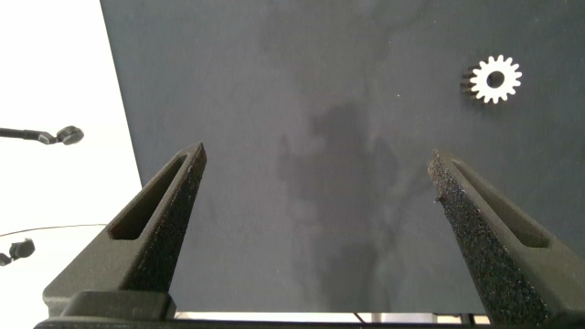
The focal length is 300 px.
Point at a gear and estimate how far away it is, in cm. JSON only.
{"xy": [496, 69], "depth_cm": 26.6}
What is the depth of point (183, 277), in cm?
39.7
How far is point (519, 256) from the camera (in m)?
0.07
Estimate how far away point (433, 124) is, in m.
0.31
